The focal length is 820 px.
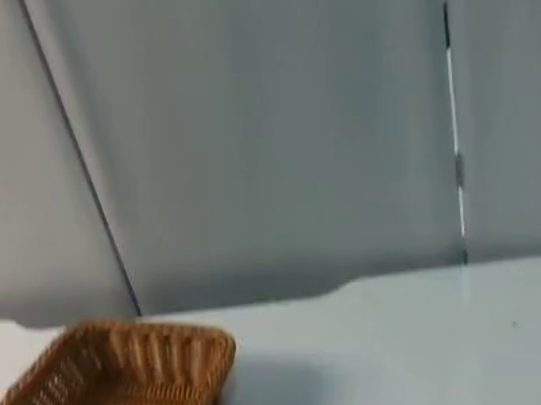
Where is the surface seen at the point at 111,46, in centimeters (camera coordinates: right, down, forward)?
(-16.2, -15.8, 86.5)

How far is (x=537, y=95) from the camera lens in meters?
0.832

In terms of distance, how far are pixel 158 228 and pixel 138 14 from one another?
0.832 feet

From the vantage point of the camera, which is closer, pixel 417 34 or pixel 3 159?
pixel 417 34

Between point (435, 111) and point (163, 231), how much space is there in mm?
344

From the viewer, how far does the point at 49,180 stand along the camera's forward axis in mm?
958

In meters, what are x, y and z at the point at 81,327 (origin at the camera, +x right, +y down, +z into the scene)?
(-0.196, 0.130, 0.856)

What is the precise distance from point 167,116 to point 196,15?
117mm

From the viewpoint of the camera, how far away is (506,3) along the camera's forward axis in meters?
0.791

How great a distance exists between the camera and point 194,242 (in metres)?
0.978

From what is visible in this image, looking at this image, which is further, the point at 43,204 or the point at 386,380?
the point at 43,204

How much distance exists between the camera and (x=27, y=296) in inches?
41.47

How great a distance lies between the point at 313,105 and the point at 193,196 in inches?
7.09

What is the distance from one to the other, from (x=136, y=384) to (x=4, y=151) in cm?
31.0

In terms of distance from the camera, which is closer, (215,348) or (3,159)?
(215,348)

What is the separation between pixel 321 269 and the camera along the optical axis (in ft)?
3.206

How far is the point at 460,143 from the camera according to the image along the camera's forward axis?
2.857ft

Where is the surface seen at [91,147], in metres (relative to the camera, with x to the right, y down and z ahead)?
(-0.199, -0.060, 0.929)

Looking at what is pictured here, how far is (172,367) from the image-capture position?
823mm

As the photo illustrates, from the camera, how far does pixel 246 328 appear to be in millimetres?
899

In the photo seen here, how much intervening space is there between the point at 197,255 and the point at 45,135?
0.219 m
